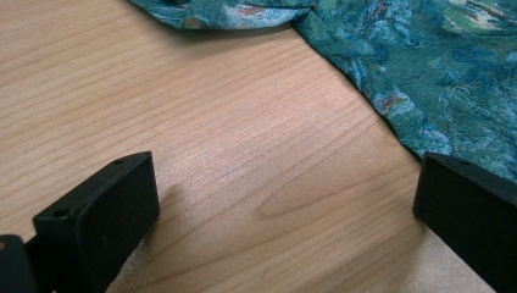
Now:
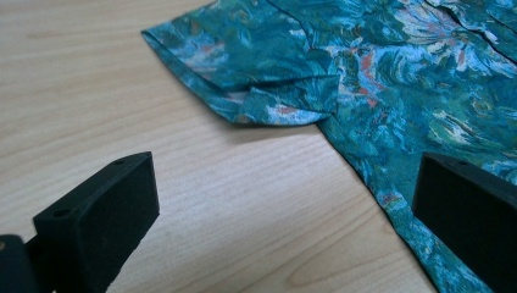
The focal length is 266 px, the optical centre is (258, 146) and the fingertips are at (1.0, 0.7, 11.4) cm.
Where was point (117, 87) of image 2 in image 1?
[45, 12]
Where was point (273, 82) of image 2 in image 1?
out of view
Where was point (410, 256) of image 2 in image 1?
[420, 170]
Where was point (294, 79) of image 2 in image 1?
out of view
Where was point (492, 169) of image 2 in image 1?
out of view
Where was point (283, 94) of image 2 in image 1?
out of view
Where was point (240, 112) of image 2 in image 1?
[188, 14]
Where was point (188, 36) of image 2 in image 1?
out of view
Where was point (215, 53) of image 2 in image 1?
out of view
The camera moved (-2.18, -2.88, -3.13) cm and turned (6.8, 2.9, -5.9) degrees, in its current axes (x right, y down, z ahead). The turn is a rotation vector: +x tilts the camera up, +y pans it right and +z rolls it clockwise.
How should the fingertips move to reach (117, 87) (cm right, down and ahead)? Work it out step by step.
In image 1: (45, 12)
Lens distortion: small
Corrected for the turn = (45, 12) rotated by (-6.8, -2.9, 5.9) degrees = (48, 24)
Parallax in x = 48 - 117 = -69 px
Pixels from centre = 48 - 258 = -210 px
Depth = (focal length * move right - pixels from centre * move ahead) / parallax = (266 * (-2.18) - (-210) * (-3.13)) / (-69) = (-579.88 - 657.3) / (-69) = -1237.18 / (-69) = 17.9 cm
Right of the camera ≈ -9.6 cm
Down from the camera ≈ -4.1 cm
From the fingertips = (right, down, depth) - fingertips = (-9.6, -4.1, 17.9) - (1.0, 0.7, 11.4) = (-10.6, -4.8, 6.5) cm
Between the fingers? no
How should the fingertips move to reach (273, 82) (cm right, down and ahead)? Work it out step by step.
In image 1: out of view, so can't triangulate
Depth ≈ 17.9 cm
Right of the camera = (x - centre x) * depth / focal length = (273 - 258) * 17.9 / 266 = 1.0 cm
Down from the camera = (y - centre y) * depth / focal length = (82 - 146) * 17.9 / 266 = -4.3 cm
From the fingertips = (right, down, depth) - fingertips = (1.0, -4.3, 17.9) - (1.0, 0.7, 11.4) = (0.0, -5.0, 6.5) cm
Between the fingers? no
